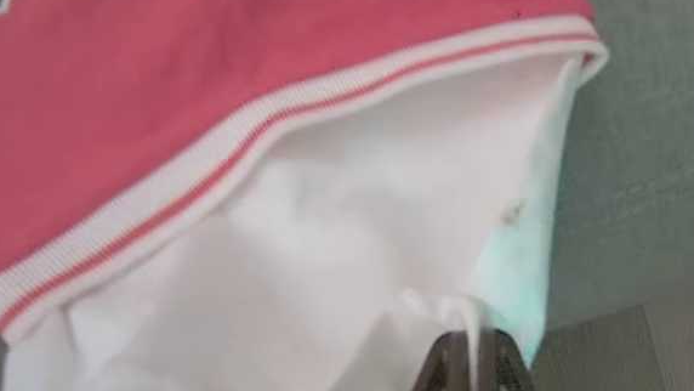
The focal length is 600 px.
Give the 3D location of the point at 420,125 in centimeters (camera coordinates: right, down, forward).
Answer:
(1.9, -1.8, 15.7)

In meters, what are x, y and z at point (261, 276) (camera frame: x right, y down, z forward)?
(-0.021, 0.020, 0.154)

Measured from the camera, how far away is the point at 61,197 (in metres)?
0.181

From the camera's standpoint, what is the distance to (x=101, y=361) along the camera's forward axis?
0.516 feet

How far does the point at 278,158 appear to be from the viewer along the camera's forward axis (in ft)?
0.535

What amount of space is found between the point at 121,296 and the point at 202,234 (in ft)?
0.085

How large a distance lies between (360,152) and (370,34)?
0.109ft

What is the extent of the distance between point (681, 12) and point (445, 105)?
9.0cm

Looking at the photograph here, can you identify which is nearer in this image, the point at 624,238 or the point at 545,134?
the point at 545,134

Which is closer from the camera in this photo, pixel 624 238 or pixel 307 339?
pixel 307 339

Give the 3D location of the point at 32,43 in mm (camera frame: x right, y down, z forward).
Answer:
(-89, -42, 199)

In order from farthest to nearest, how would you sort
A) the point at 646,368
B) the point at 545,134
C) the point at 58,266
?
1. the point at 646,368
2. the point at 58,266
3. the point at 545,134

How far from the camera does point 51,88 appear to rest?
0.640 ft

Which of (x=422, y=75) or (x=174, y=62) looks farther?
(x=174, y=62)

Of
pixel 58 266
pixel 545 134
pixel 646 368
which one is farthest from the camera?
pixel 646 368

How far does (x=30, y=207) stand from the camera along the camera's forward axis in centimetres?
18.4

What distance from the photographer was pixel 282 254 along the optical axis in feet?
0.505

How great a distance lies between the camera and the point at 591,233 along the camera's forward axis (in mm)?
194

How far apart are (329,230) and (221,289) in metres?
0.031

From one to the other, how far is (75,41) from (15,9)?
0.023 m

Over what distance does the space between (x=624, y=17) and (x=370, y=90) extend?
9.1cm

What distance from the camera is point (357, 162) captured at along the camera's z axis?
158 mm

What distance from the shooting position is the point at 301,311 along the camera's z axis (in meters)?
0.149
